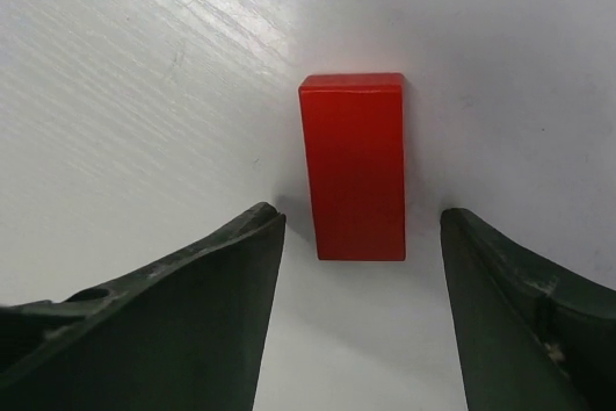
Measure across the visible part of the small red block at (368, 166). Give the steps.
Real size ≈ 2.8 cm
Edge pixels: (307, 167), (403, 166)
Apparent size = √((403 - 307)² + (167 - 166)²) = 96 px
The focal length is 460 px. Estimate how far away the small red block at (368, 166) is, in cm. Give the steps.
Depth = focal length · real size / apparent size = 460 · 2.8 / 96 = 13.4 cm
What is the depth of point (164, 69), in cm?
13.9
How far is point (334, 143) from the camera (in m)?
0.13
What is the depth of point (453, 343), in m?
0.18
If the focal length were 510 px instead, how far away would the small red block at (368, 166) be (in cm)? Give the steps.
Depth = focal length · real size / apparent size = 510 · 2.8 / 96 = 14.9 cm
